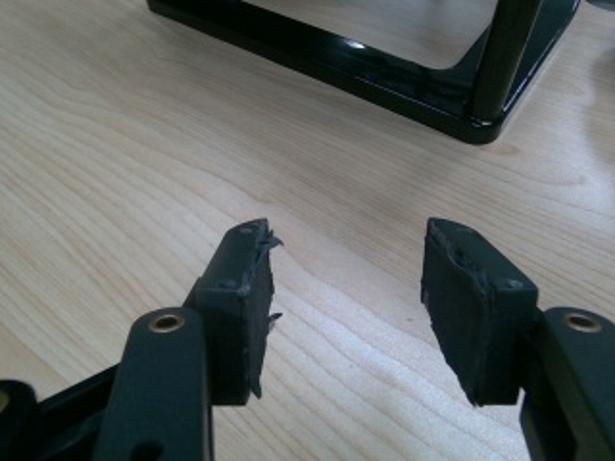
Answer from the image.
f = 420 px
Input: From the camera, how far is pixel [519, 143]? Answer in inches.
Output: 8.3 in
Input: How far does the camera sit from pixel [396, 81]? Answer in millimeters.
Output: 227 mm
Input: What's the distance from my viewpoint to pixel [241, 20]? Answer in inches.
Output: 10.8 in
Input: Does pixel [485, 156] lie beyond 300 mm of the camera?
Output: nope
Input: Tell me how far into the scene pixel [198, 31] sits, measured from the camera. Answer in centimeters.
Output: 29.1 cm
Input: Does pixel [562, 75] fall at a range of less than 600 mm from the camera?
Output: yep
